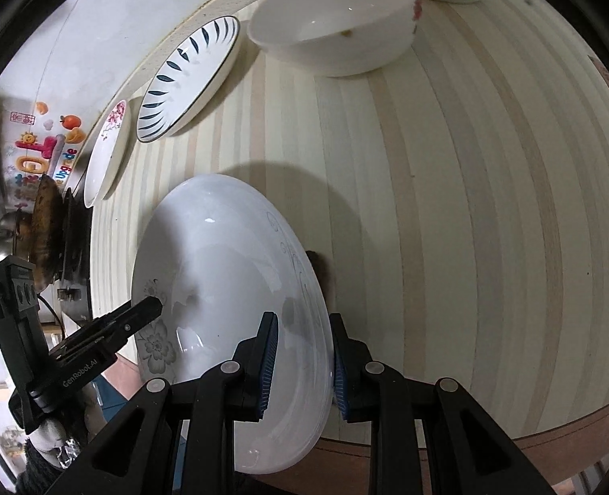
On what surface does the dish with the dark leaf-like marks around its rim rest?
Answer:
On a striped tabletop
distance camera the spot at pixel 108,342
(Unit: centimeters) Answer in JSON.
Answer:
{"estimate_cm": 12.2}
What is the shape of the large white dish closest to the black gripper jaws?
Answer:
Oval
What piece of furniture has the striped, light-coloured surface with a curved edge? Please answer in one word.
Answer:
Table
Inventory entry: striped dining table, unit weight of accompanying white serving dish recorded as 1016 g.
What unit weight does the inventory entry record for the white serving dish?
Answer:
The recorded unit weight is 1016 g.
